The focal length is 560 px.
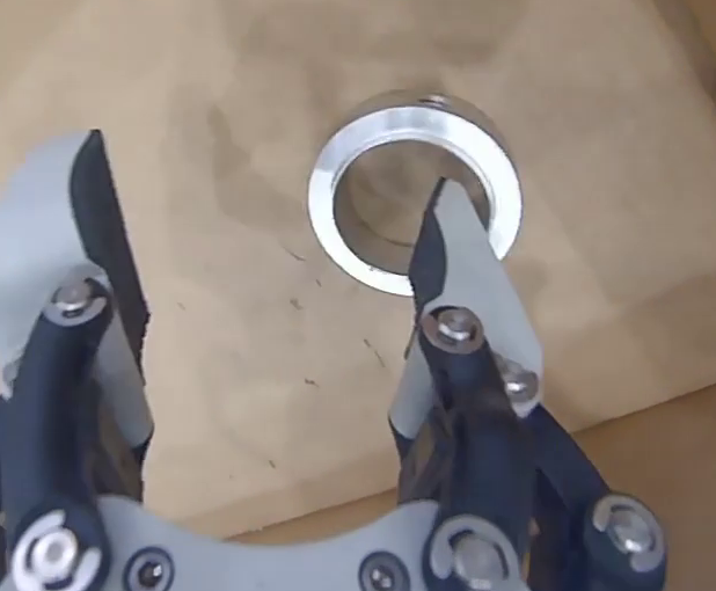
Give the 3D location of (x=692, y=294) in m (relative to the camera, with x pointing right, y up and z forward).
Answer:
(0.080, 0.001, 0.147)

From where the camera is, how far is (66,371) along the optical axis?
0.075 metres

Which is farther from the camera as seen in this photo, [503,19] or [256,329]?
[256,329]

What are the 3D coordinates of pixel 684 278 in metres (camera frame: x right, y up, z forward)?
(0.077, 0.005, 0.145)

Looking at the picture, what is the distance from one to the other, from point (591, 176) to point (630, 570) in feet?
0.280

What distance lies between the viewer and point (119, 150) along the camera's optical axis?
0.149 metres

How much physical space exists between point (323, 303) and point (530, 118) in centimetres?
7.5

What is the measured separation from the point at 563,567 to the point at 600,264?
8.3 centimetres

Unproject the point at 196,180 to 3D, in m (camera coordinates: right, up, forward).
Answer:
(-0.045, 0.032, 0.151)

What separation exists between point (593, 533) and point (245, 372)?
0.124 m

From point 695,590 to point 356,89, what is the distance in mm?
129

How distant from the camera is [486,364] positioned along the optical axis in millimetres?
91

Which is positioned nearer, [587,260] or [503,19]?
[503,19]

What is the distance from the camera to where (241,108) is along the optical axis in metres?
0.138

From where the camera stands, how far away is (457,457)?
81mm

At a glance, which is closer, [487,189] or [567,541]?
[567,541]

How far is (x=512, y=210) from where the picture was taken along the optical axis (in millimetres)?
129

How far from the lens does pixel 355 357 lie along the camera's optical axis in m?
0.175

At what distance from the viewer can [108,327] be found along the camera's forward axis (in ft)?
0.266

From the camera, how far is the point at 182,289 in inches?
6.77

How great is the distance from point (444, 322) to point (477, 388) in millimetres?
12

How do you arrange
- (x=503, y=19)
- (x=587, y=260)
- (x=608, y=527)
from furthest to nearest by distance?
(x=587, y=260) > (x=503, y=19) > (x=608, y=527)

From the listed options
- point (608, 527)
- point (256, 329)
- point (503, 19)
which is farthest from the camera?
point (256, 329)
